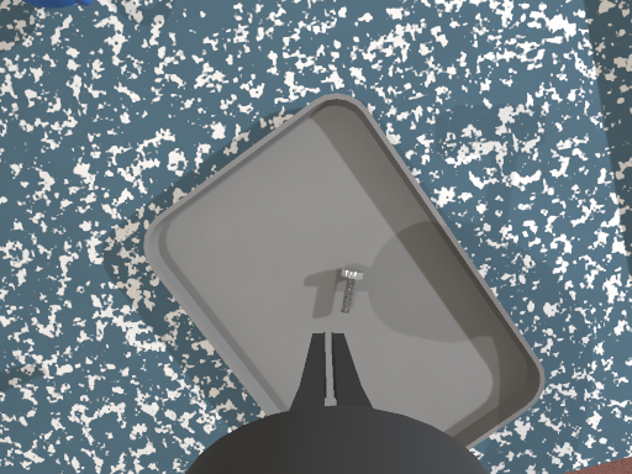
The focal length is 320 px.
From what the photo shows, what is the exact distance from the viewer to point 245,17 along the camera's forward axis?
0.209 m

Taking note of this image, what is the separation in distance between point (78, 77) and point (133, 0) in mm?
61

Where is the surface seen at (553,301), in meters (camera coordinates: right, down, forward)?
(0.168, 0.046, 0.229)

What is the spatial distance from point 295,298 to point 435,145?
0.461 ft

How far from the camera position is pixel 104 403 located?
0.228 meters

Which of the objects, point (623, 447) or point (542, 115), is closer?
point (542, 115)

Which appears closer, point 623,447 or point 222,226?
point 222,226

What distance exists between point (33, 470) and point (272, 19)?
1.164ft

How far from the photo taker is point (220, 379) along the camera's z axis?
229 mm

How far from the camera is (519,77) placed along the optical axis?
216 mm

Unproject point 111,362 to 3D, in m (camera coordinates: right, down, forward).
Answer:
(-0.143, 0.088, 0.226)

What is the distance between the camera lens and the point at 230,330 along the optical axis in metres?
0.223

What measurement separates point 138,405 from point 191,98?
216mm

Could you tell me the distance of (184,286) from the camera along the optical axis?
0.220m

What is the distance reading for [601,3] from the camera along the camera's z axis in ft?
0.698

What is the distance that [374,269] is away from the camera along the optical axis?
0.726 ft

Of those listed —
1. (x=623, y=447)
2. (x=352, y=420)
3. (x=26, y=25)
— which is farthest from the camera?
(x=623, y=447)
